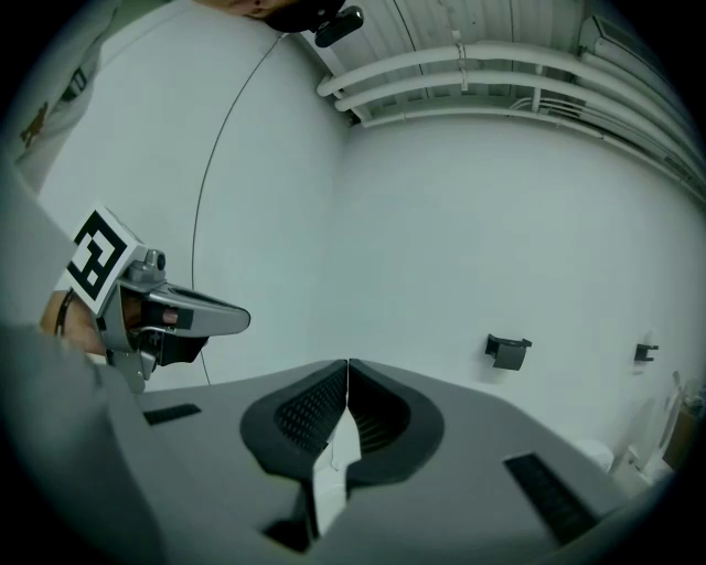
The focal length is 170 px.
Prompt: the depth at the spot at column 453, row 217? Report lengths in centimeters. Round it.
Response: about 78 cm

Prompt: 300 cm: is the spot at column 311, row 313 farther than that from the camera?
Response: no

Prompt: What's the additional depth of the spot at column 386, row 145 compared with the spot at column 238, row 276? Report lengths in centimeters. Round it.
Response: about 40 cm

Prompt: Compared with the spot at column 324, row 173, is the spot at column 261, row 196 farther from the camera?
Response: no

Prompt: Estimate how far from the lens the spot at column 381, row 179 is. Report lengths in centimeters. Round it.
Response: about 104 cm

